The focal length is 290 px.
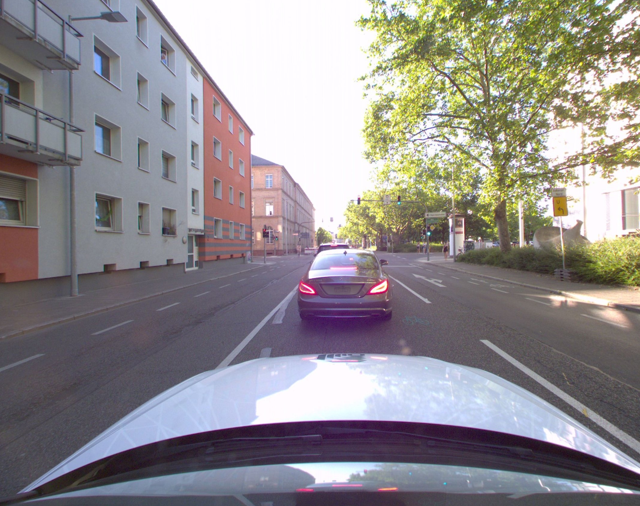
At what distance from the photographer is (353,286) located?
5099mm

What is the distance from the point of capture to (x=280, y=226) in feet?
147

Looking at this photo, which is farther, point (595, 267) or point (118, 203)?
point (118, 203)

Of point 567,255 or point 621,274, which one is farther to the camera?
point 567,255

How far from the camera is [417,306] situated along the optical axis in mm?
6981

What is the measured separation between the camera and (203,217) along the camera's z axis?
61.3 ft

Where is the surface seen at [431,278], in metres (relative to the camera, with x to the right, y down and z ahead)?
(4.94, 1.11, 12.70)

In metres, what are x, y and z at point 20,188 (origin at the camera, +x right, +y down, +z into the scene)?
(-8.20, -1.75, 8.48)

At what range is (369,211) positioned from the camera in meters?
56.0

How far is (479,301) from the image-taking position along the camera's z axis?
24.7 ft

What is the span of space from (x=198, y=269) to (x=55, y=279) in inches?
358

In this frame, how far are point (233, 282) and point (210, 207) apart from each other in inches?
329

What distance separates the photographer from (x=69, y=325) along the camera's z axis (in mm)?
6603

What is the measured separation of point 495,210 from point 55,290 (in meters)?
19.9

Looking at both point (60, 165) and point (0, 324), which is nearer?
point (0, 324)

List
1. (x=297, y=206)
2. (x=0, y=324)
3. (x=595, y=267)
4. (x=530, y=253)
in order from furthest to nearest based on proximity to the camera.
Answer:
(x=297, y=206), (x=530, y=253), (x=595, y=267), (x=0, y=324)

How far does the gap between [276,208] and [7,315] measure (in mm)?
38512

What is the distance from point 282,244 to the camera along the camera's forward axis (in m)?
45.1

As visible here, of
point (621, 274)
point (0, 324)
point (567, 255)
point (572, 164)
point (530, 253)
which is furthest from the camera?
point (572, 164)

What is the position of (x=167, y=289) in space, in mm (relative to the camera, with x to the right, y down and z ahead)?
(-5675, 1314, 11340)

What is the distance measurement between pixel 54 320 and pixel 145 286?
5100 mm

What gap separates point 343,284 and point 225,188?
19.2 meters

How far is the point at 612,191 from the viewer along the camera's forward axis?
72.0 ft
